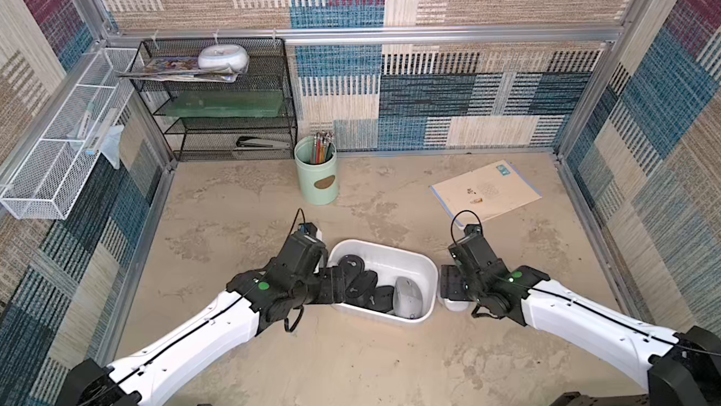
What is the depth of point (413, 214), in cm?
109.3
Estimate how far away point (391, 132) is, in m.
1.215
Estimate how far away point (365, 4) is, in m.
0.921
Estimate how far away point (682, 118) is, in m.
0.817
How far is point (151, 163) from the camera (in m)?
1.188
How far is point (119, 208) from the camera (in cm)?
101.7
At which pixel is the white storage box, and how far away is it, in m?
(389, 262), 0.973 m
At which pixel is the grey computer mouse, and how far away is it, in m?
(408, 299), 0.889 m
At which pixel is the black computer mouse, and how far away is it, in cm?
(380, 300), 91.3 cm
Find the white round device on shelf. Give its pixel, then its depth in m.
(217, 56), 0.892 m
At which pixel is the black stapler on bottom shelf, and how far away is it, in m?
(243, 141), 1.120 m
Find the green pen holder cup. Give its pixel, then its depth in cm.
(318, 182), 104.0 cm
